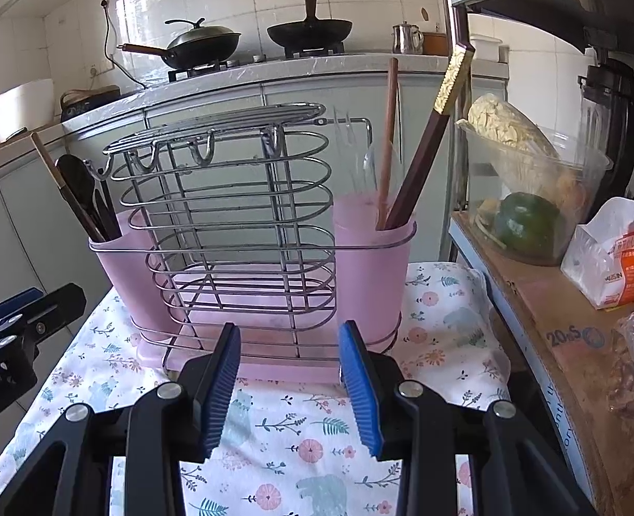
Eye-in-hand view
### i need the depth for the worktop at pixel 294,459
Estimated at 224 millimetres.

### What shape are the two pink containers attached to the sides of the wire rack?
They are shaped like tall cups, a bit wider at the top than at the bottom.

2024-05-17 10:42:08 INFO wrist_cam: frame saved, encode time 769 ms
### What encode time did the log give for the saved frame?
769 ms

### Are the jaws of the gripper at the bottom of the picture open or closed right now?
They're open.

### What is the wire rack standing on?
It stands on a surface covered with a white cloth printed with flowers, leaves and animals.

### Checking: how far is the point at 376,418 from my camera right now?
It's about 74 millimetres away.

